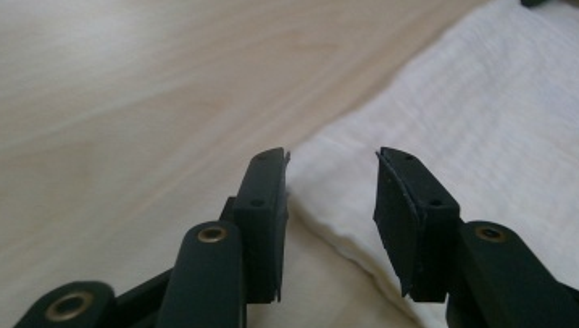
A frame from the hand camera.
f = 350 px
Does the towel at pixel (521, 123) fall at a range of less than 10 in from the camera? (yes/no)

yes

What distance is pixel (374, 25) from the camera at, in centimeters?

22.0

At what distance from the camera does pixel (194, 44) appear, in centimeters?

17.8

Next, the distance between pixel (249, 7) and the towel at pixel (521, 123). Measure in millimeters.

170

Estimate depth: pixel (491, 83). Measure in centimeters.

20.5

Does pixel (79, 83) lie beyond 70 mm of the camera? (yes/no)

yes

